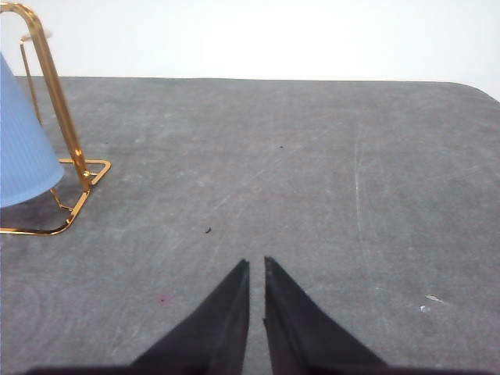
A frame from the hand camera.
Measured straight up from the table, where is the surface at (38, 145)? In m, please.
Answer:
roughly 0.073 meters
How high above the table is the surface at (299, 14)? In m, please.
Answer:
roughly 0.113 meters
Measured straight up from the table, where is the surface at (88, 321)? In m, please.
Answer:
roughly 0.000 meters
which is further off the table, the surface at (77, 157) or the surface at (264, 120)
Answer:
the surface at (77, 157)
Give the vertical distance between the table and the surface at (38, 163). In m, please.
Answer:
roughly 0.062 meters
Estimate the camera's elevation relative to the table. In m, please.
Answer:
roughly 0.206 meters
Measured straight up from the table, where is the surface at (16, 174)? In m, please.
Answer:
roughly 0.061 meters
